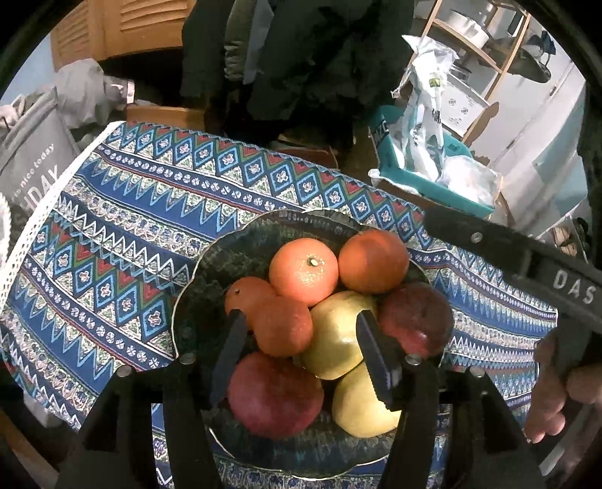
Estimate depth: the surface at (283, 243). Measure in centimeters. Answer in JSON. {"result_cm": 22.4}
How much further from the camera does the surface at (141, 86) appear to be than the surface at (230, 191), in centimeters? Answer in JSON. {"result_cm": 23.9}
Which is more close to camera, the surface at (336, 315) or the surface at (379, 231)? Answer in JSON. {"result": "surface at (336, 315)"}
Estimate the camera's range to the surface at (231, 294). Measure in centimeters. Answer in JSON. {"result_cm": 18.6}
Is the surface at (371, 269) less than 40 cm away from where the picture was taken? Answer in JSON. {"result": true}
